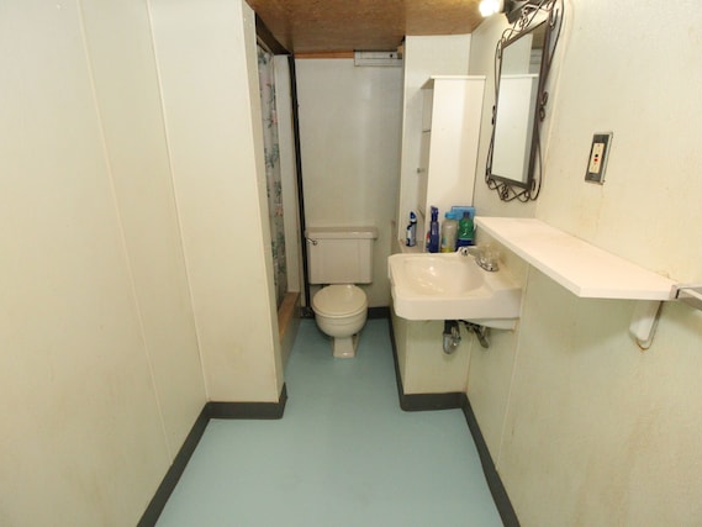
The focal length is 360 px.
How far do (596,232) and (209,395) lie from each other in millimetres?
1993

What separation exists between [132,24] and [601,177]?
1682 millimetres

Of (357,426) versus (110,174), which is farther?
(357,426)

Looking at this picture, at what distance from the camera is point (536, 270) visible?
1.27 meters

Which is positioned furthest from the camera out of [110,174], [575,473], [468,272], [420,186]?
[420,186]

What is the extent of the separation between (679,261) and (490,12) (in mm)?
1259

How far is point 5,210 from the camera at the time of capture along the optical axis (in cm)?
87

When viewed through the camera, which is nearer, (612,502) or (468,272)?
(612,502)

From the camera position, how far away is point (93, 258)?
1.15 meters

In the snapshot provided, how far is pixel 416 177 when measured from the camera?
7.58 feet

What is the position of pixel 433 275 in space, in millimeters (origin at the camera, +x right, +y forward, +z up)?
(413, 1772, -62)

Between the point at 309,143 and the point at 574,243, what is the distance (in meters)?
2.16

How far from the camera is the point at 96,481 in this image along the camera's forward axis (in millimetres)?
1154

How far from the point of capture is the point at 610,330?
2.87ft

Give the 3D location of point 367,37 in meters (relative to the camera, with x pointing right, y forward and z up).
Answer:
(0.10, 2.17, 1.38)

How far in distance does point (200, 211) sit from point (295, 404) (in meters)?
1.26

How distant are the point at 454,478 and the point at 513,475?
0.36 metres

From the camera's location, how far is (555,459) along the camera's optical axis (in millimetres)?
1103

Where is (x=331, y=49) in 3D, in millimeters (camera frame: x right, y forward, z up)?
(-136, 2466, 1478)

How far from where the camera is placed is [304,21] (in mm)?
1843

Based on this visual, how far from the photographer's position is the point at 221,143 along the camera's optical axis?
1.59 m

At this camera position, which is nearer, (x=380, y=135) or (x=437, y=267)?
(x=437, y=267)

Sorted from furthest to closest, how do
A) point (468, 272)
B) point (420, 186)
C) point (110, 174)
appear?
point (420, 186) > point (468, 272) > point (110, 174)
